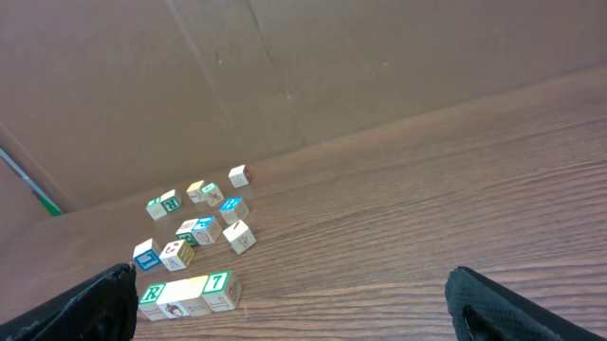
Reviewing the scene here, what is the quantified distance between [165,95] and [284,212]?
1.306 ft

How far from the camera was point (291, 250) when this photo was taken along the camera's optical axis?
38.6 cm

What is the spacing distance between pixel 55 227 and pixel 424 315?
93.9cm

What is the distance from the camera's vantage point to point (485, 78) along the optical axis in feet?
1.723

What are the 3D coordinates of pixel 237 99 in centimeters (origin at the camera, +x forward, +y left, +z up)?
(63.0, 12.9, 14.2)

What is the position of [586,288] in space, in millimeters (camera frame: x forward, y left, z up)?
(226, -212, -88)

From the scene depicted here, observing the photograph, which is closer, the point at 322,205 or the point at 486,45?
the point at 322,205

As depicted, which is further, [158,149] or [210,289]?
[158,149]

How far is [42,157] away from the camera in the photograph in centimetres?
84.8

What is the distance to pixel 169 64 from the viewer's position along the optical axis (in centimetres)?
62.1

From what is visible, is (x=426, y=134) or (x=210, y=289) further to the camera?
(x=426, y=134)

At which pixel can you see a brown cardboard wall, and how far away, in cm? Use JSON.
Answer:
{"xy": [313, 76], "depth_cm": 57.7}

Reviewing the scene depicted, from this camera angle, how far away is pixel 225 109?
2.122 feet

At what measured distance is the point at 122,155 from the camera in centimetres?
77.5

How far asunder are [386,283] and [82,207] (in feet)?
3.204

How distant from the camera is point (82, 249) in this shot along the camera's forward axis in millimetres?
625

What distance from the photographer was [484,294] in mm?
80

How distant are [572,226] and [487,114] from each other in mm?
263
